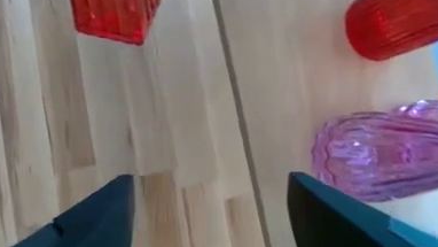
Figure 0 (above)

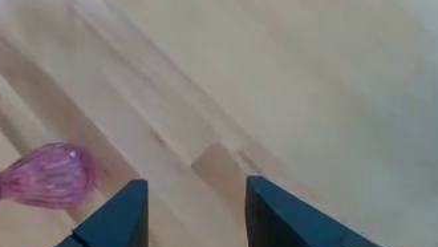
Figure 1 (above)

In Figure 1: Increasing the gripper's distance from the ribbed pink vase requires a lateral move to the right.
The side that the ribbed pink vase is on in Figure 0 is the right.
